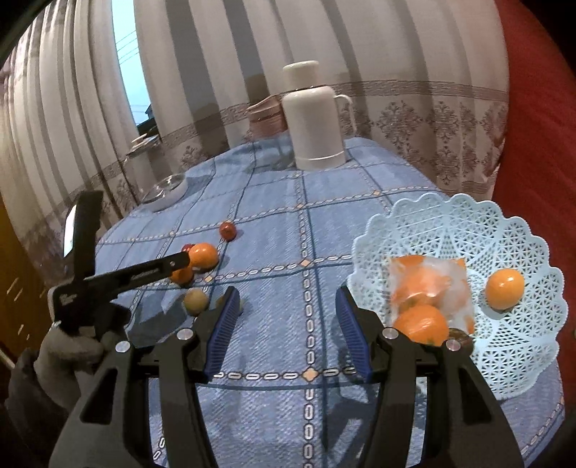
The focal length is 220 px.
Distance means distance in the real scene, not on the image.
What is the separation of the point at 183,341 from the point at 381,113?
2.368ft

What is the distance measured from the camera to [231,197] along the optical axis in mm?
445

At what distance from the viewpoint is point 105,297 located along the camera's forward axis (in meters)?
0.136

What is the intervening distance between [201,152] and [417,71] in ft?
2.608

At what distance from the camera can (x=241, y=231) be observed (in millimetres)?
343

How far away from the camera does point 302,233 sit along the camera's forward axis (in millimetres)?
298

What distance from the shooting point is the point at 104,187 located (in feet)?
2.182

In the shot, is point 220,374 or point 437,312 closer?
point 437,312

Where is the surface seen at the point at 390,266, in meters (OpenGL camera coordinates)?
(0.090, -0.026, -0.172)

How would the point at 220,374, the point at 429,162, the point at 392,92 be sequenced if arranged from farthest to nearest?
the point at 429,162, the point at 392,92, the point at 220,374

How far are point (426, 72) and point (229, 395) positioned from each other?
891 mm

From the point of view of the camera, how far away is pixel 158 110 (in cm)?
53.6

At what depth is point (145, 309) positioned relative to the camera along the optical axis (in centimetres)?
24.8

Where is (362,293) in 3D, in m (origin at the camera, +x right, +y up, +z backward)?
(0.058, -0.044, -0.157)

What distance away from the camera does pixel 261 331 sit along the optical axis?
194 millimetres

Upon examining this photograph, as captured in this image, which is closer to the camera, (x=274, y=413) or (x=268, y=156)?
(x=274, y=413)

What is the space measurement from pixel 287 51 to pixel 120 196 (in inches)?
29.33
